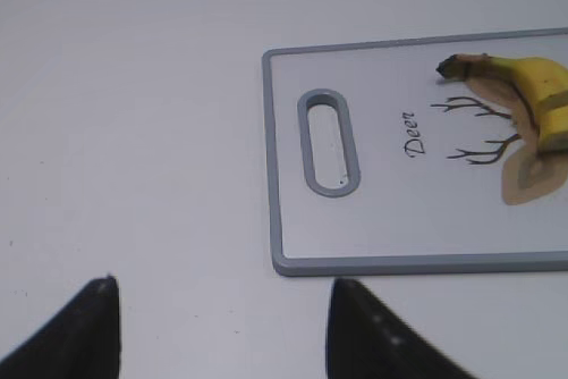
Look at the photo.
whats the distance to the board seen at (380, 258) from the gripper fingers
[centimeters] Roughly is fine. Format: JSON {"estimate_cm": 27}
